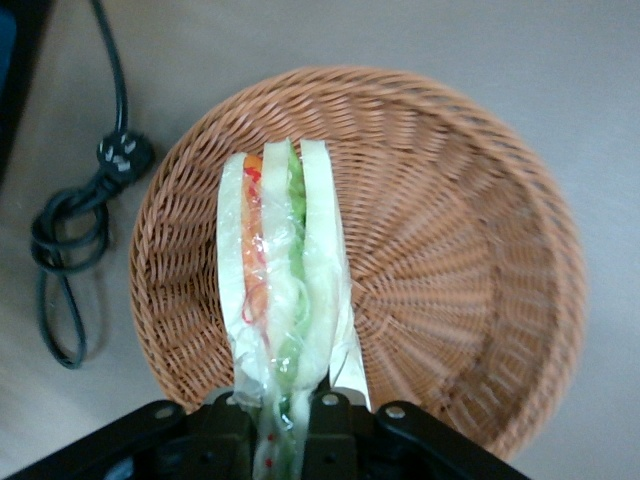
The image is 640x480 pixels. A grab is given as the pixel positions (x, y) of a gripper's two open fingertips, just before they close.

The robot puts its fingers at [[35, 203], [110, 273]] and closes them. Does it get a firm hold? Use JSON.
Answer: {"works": true}

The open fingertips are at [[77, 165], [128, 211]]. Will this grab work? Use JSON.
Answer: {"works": true}

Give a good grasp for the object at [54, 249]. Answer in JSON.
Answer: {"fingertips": [[53, 164], [130, 234]]}

